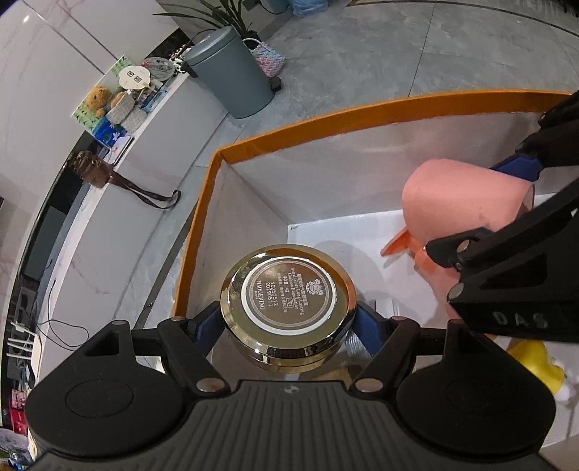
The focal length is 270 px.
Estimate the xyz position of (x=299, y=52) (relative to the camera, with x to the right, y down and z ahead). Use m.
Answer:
(0.050, -1.045, 1.226)

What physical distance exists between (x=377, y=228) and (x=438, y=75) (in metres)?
0.967

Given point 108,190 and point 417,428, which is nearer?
point 417,428

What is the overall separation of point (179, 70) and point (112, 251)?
0.894m

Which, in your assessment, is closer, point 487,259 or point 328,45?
point 487,259

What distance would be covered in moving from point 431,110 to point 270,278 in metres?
0.127

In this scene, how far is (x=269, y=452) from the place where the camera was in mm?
40

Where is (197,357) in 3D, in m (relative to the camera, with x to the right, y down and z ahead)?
(-0.028, 0.035, 0.072)

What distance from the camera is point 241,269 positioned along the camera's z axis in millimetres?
128

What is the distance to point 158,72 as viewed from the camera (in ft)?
3.234

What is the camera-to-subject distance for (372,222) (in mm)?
206

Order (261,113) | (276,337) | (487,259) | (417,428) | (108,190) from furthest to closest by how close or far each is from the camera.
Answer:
(261,113) > (108,190) > (276,337) > (487,259) > (417,428)

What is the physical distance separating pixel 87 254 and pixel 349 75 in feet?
4.266

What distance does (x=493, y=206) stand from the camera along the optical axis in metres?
0.091

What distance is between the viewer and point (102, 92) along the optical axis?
0.809 meters

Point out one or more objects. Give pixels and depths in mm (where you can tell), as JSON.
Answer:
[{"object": "orange-rimmed box", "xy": [260, 139]}, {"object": "round gold compact", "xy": [288, 302], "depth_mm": 117}, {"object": "pink bottle", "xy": [463, 207], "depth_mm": 103}, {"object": "white floor", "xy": [325, 238], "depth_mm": 219}]

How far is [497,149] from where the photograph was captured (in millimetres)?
128

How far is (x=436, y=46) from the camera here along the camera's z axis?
2.743 feet
